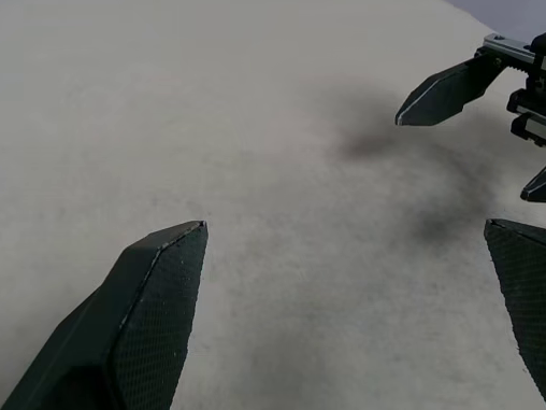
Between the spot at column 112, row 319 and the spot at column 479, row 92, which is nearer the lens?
The spot at column 112, row 319.
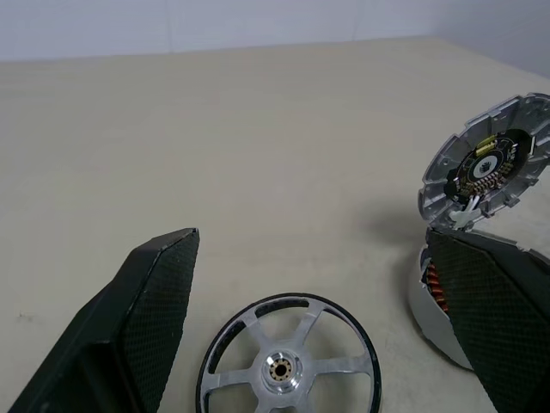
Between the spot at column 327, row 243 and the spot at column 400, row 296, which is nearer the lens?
The spot at column 400, row 296.
